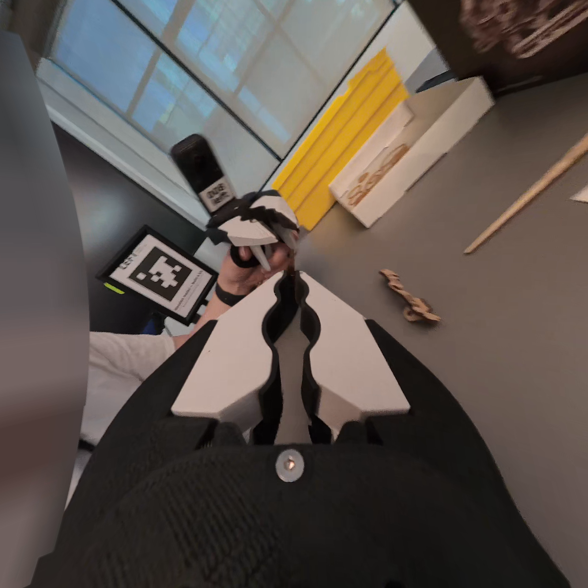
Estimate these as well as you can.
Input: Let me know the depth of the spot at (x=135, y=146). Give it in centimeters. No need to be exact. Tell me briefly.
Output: Somewhere near 249 centimeters.
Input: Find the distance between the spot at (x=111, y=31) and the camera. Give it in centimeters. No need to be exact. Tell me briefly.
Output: About 212 centimeters from the camera.
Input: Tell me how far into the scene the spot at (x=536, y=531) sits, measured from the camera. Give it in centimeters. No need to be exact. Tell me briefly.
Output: Around 9 centimeters.
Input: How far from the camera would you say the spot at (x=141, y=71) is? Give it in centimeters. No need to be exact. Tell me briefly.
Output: 226 centimeters from the camera.
